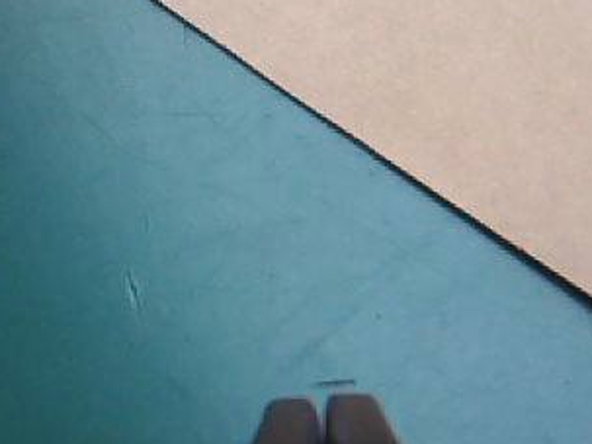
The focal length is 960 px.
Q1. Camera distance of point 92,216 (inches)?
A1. 9.3 inches, roughly.

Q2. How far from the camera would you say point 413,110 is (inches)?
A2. Approximately 9.4 inches.

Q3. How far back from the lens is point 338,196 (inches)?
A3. I'd estimate 9.2 inches.

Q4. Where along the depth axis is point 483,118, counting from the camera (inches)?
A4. Its depth is about 9.3 inches.

